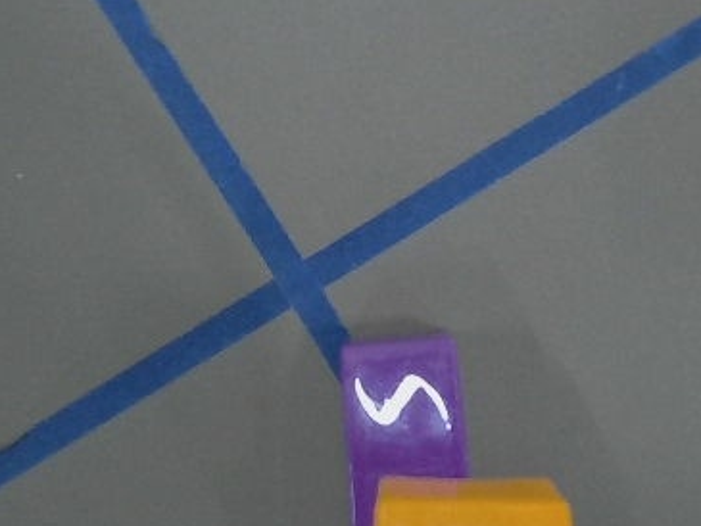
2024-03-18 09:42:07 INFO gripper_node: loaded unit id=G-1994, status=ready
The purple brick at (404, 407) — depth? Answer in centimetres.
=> Estimated at 23.0 cm.
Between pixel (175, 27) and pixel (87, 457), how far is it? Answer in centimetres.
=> approx 12.7 cm
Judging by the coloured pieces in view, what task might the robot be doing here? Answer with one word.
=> Stacking
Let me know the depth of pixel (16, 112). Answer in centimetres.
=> Around 26.1 cm.
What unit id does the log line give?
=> G-1994
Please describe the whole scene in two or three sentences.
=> Two strips of blue tape cross on a plain grey surface. Near the bottom is a purple block-like object with a white squiggle on it, and an orange object is partly visible at the bottom edge in front of it.
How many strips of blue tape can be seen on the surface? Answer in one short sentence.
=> There are two strips of blue tape.
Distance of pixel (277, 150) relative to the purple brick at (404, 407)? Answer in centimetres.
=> It's about 8.3 cm.
